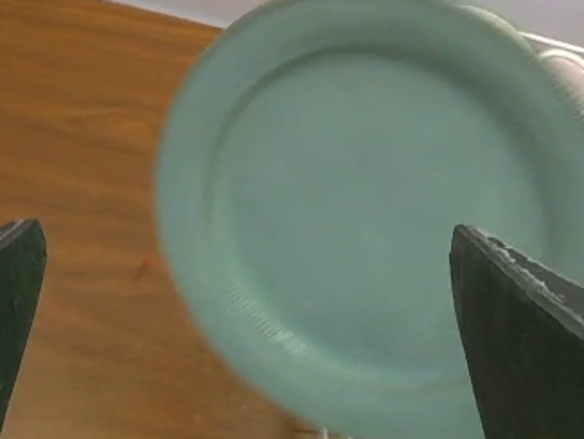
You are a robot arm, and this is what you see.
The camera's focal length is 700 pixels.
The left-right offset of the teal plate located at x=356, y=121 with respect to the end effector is 4 centimetres to the right.
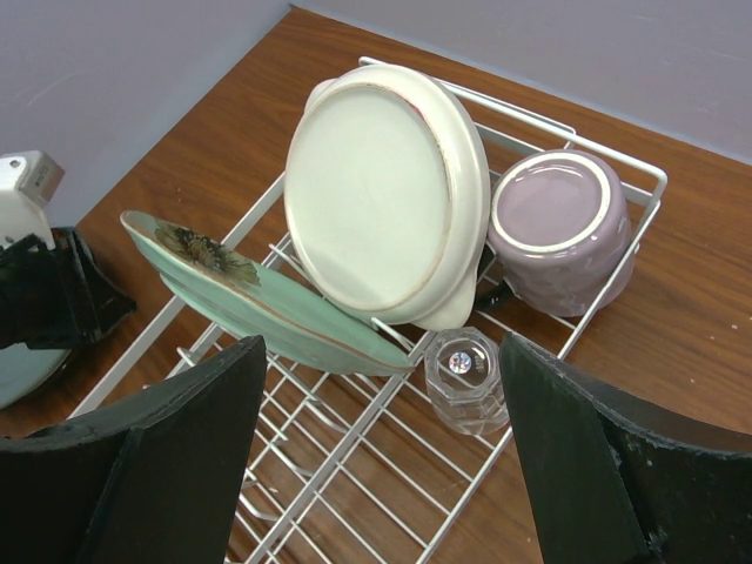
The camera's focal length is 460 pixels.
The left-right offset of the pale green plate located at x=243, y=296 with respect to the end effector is 6 centimetres to the left.
